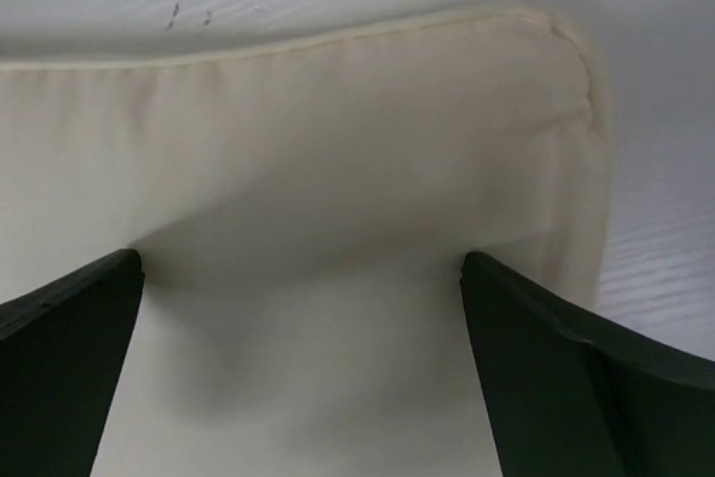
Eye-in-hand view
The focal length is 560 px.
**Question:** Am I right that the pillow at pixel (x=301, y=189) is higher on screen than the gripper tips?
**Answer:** yes

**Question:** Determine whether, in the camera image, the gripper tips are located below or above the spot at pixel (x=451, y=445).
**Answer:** above

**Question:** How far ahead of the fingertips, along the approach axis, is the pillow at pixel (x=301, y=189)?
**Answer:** about 0.7 in

